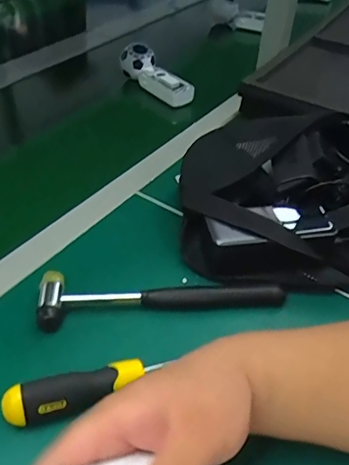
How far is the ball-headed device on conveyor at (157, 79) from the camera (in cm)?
81.2
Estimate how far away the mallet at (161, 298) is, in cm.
45.5
